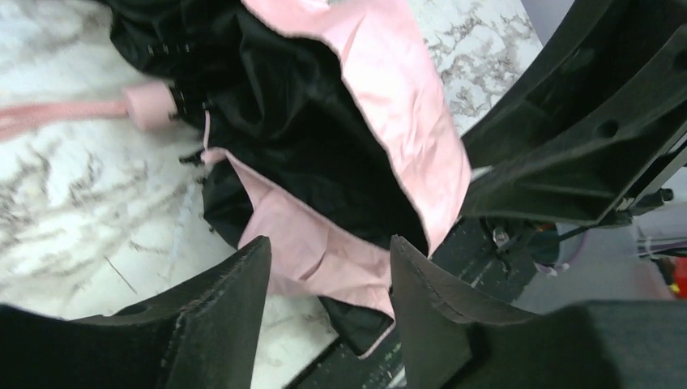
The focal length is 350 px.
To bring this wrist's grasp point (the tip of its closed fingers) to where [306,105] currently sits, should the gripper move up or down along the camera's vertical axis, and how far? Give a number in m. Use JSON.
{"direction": "up", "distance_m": 0.064}

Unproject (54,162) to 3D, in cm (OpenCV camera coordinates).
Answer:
(-18.8, -2.3, 22.3)

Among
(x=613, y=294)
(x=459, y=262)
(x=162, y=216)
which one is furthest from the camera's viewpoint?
(x=613, y=294)

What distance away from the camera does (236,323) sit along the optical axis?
0.325ft

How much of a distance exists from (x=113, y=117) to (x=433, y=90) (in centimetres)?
22.0

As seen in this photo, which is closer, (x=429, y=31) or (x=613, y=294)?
(x=429, y=31)

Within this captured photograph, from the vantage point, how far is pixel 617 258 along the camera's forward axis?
607mm

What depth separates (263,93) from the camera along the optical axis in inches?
7.13

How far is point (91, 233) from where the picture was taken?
226 millimetres

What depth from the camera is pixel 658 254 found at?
0.655m

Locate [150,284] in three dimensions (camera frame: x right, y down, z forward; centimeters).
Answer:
(-13.5, 5.8, 23.9)

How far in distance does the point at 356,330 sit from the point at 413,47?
0.211m

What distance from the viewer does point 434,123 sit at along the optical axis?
17.1 centimetres

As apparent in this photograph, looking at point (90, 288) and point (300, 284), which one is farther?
point (90, 288)

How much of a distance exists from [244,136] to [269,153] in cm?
1.9

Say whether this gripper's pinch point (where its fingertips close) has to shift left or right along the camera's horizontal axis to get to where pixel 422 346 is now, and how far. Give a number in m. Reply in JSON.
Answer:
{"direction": "right", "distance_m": 0.026}

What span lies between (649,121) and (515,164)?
5.4 cm

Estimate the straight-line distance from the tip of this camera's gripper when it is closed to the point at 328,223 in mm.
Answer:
51

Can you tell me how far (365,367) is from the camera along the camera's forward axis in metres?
0.315

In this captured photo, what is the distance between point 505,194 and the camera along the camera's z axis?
0.187 metres

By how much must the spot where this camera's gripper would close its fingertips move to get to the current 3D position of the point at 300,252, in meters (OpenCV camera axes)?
(-0.019, 0.012, 0.052)

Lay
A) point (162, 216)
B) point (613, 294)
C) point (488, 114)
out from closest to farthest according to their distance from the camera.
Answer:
1. point (488, 114)
2. point (162, 216)
3. point (613, 294)

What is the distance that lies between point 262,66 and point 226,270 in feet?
0.377

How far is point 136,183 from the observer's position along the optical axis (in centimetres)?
24.6

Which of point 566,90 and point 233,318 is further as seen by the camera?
point 566,90

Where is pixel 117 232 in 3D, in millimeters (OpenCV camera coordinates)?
(-154, 23, 234)

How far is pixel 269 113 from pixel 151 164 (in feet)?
0.404
